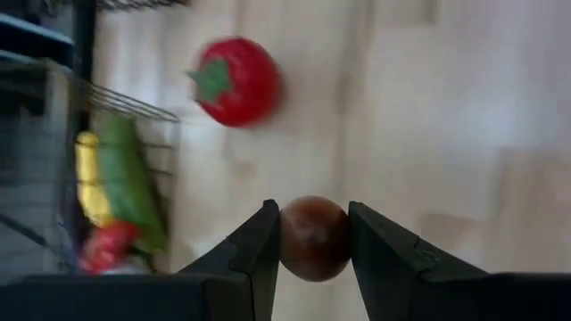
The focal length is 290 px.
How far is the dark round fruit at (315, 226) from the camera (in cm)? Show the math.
Actual span ≈ 2.9 cm
Edges: (315, 196), (315, 281)
Apparent span = 281 - 196 = 85 px
Distance from the camera = focal length * actual span / apparent span = 290 * 2.9 / 85 = 9.9 cm
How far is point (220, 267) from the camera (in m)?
0.060
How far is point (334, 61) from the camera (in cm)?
22.9
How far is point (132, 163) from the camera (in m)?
0.304
